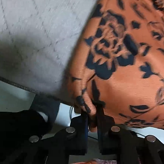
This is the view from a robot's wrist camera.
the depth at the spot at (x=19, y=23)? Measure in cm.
The camera is 11.8 cm from the spot at (x=19, y=23).

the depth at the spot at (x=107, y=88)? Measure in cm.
The camera is 12.2 cm from the spot at (x=107, y=88).

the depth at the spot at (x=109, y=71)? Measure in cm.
The camera is 12.1 cm from the spot at (x=109, y=71).

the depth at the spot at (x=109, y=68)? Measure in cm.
The camera is 12.1 cm from the spot at (x=109, y=68).

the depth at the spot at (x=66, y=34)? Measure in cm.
The camera is 14.0 cm from the spot at (x=66, y=34).

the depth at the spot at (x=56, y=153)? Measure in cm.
The camera is 5.3 cm from the spot at (x=56, y=153).

